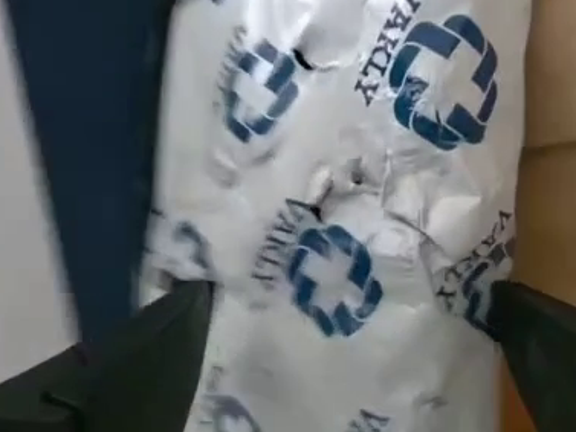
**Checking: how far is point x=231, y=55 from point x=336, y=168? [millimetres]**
40

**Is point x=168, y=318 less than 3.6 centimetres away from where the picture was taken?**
no

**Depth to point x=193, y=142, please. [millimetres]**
129

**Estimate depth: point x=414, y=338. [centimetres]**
9.7

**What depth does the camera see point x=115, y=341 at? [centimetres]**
7.7

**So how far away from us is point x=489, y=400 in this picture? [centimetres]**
10.2

